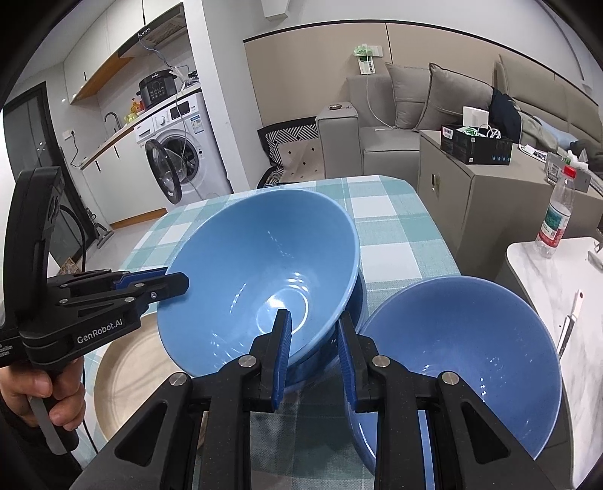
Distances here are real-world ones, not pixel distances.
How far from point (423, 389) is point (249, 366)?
0.06 m

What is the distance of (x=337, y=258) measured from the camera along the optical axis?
174 mm

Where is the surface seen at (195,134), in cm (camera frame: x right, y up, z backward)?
(-71.7, 76.9, -112.3)

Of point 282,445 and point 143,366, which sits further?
point 143,366

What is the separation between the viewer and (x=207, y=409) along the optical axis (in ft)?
0.21

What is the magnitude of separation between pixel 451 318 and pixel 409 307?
48 millimetres

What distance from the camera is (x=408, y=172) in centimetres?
96.9

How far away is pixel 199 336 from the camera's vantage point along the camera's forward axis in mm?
165

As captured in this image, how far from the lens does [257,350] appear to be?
87mm

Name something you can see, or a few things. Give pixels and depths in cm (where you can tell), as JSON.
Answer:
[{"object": "white marble table", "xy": [547, 279]}, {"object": "beige plate", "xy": [128, 373], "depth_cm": 20.8}, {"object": "grey cabinet", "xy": [471, 196], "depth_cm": 42.0}, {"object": "water bottle", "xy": [558, 215]}]

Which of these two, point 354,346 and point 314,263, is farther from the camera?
point 314,263

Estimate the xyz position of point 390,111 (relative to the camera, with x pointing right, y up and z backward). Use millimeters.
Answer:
(524, 1011, -1261)

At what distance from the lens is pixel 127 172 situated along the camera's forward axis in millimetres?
1405

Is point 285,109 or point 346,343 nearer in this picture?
point 346,343

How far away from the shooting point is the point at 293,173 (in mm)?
1798

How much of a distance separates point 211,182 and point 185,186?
0.700 ft

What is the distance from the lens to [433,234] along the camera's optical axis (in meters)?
0.34

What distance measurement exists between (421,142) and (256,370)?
0.89 m
